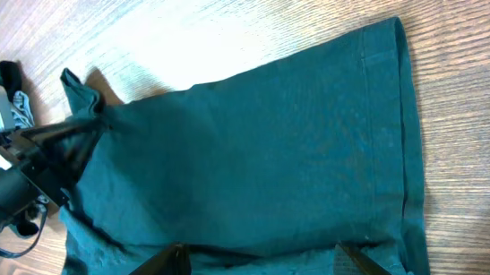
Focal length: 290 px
How much more must the gripper move forward for its fingers to be level with the long dark cloth garment near x=255, y=167 (cm)? Format: JSON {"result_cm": 17.2}
what sideways move puts the gripper in line with the long dark cloth garment near x=255, y=167 (cm)? Format: JSON Use signs: + is right. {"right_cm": -0.7}
